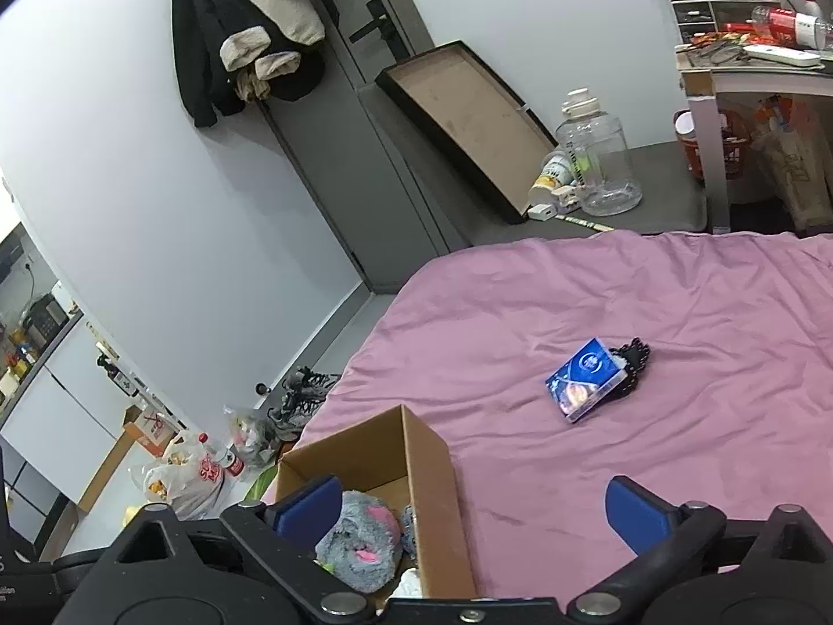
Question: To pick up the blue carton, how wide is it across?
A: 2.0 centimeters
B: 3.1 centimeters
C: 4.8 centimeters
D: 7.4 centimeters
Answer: D

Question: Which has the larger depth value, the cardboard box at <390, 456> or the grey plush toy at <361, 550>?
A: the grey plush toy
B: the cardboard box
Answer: B

